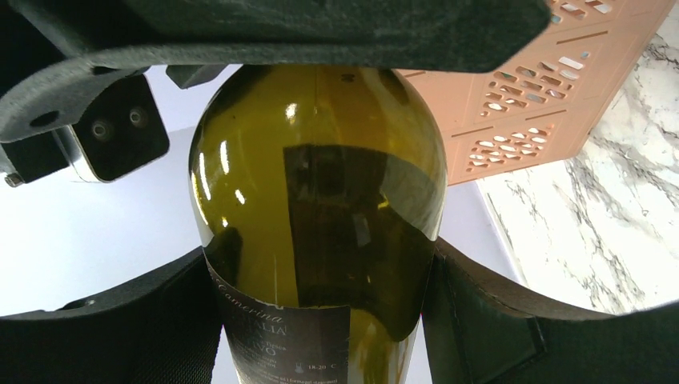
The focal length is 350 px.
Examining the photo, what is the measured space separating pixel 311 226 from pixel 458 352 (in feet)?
0.18

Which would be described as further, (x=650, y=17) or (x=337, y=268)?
(x=650, y=17)

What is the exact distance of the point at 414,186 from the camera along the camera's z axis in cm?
8.3

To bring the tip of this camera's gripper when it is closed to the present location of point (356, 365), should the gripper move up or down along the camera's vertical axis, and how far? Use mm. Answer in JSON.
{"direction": "down", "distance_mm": 29}

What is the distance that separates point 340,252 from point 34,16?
7.6 centimetres

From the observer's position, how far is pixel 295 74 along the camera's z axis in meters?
0.08

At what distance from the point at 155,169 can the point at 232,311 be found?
77.2cm

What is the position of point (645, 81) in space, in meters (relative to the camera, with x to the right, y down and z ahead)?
(0.265, -0.101, 0.300)

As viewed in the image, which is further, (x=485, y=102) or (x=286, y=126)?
(x=485, y=102)

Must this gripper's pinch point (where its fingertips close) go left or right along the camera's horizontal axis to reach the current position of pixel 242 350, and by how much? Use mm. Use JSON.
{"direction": "left", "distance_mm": 23}

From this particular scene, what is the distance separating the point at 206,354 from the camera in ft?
0.35

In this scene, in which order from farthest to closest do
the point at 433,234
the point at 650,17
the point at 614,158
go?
the point at 614,158, the point at 650,17, the point at 433,234

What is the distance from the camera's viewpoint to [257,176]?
0.08 metres

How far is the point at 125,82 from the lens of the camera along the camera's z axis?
0.15 meters

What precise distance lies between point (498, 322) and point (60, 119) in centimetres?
11.9

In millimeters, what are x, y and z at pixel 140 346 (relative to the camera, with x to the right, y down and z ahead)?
(-42, 31, 71)

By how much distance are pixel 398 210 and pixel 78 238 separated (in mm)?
829

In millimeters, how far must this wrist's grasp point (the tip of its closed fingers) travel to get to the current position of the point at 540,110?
286

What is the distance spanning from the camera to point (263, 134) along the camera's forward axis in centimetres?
7.6

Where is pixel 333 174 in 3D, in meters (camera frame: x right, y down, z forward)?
(-0.002, -0.005, 0.076)

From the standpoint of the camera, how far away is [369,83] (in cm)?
7.9

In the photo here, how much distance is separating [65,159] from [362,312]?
0.13m

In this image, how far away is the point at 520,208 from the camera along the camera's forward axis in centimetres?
55.4

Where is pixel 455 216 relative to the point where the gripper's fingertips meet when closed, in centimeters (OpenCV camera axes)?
(23.0, 2.1, 53.5)

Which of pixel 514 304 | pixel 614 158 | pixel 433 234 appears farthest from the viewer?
pixel 614 158

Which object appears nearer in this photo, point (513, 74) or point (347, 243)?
point (347, 243)

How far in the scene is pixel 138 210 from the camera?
719 mm
